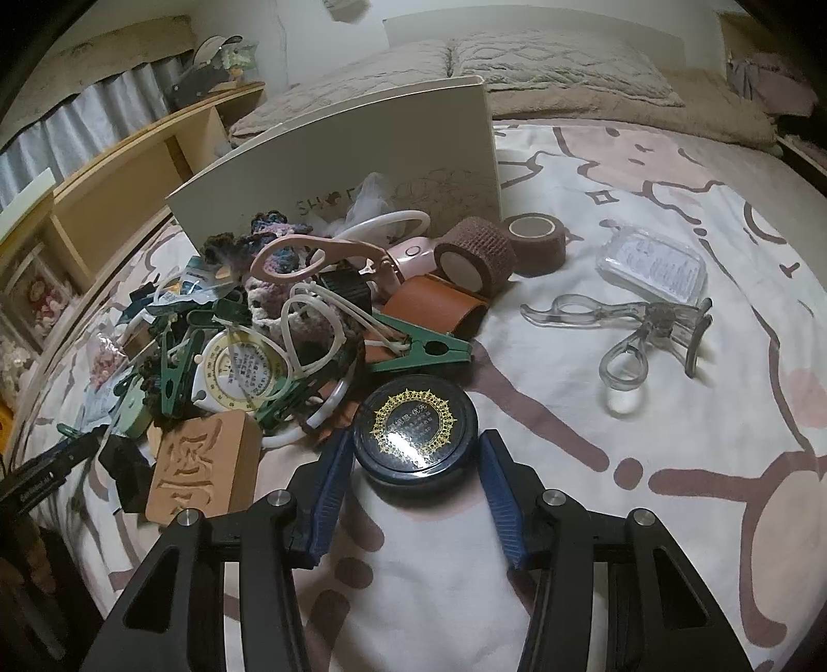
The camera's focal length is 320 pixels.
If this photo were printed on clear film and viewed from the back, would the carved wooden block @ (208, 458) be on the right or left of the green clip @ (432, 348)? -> Right.
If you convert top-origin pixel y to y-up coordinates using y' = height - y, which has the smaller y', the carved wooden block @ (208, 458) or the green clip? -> The carved wooden block.
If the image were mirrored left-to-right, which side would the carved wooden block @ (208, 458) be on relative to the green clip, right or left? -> Right.
